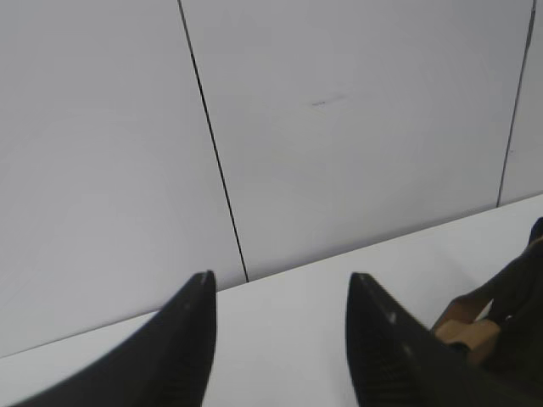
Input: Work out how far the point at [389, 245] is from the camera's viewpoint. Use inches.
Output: approximately 24.5 inches
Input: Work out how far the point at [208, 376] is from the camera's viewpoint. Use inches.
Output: approximately 4.3 inches
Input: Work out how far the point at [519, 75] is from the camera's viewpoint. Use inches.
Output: approximately 23.1 inches
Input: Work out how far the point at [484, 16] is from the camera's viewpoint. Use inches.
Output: approximately 20.7 inches
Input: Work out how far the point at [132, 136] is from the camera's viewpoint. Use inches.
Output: approximately 18.0 inches
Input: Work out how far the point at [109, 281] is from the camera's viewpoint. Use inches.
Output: approximately 21.1 inches
